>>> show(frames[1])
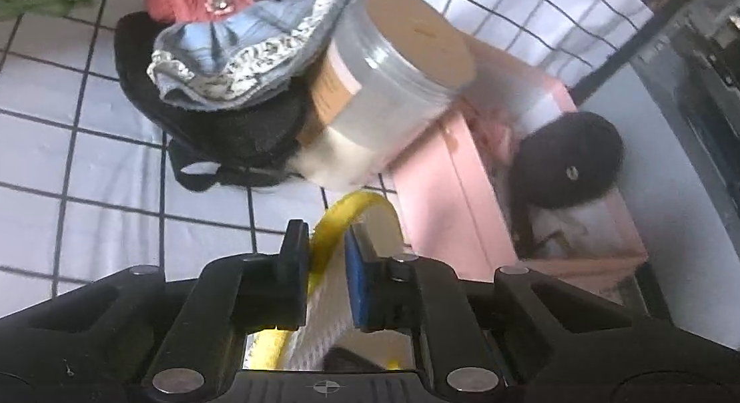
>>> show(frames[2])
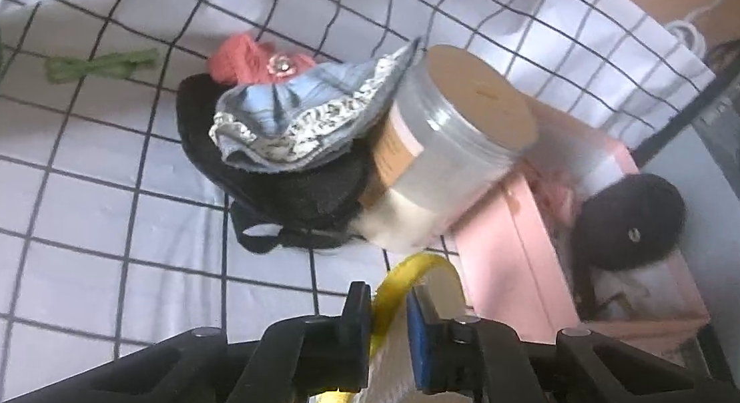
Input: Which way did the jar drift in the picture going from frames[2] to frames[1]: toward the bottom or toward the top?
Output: toward the top
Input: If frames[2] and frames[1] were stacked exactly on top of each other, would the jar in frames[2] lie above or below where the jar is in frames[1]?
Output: below
